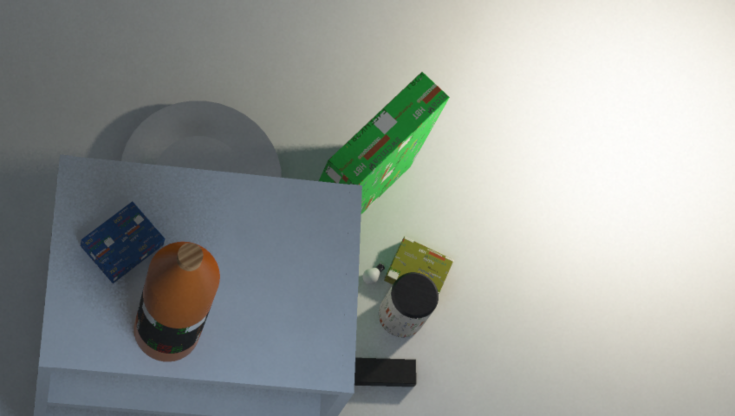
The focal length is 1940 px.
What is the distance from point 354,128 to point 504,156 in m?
0.250

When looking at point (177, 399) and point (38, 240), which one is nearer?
point (177, 399)

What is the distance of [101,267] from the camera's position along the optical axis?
257.7 cm

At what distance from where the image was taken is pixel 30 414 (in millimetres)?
2892

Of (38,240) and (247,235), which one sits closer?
(247,235)

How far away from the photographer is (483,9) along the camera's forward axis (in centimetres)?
326.9

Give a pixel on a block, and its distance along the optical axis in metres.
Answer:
[385, 372], 2.996 metres

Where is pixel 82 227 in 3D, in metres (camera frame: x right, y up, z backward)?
(-0.382, -0.026, -2.606)

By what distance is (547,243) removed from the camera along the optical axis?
3.143 meters

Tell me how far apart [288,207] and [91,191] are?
26.9 centimetres

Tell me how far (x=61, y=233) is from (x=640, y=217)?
1043mm

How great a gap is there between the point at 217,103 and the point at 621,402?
79.7 cm

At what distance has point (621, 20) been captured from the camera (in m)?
3.311

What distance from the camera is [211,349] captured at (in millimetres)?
2580

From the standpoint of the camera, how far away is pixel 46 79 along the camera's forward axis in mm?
3080

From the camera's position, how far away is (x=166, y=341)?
2.474 meters

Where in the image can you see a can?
(408,304)

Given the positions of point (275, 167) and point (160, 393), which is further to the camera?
point (275, 167)

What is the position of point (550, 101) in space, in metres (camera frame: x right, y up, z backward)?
(0.305, 0.177, -3.232)
